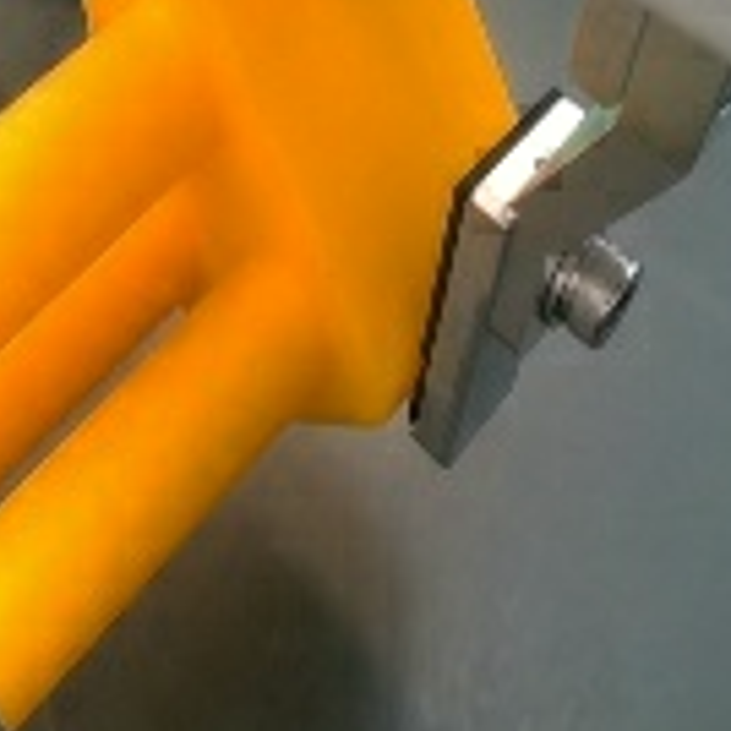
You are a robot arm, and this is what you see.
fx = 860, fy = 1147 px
Question: Camera distance of the spot at pixel (510, 406)?
a. 10.8 centimeters
b. 21.4 centimeters
c. 30.2 centimeters
d. 15.2 centimeters
Answer: b

Question: What distance is the spot at pixel (646, 106) from the camera at?
a. 24.5 centimeters
b. 9.7 centimeters
c. 15.4 centimeters
Answer: b

Question: Is the spot at pixel (259, 90) more than 6 centimeters from where the picture was taken?
a. Yes
b. No
Answer: a

Question: From this vantage point, how far off is the spot at pixel (526, 182)?
a. 21.5 centimeters
b. 10.6 centimeters
Answer: b

Question: Tell me how far into the scene the spot at pixel (46, 286) sits, measured from the camera.
a. 10.2 centimeters
b. 16.4 centimeters
Answer: a

Question: Give the depth of the spot at pixel (493, 171) relative to the camera.
a. 18.9 centimeters
b. 6.1 centimeters
c. 10.7 centimeters
Answer: c

Question: How far does the camera sit from the spot at pixel (133, 253)?
a. 3.9 centimeters
b. 12.0 centimeters
c. 6.8 centimeters
Answer: b

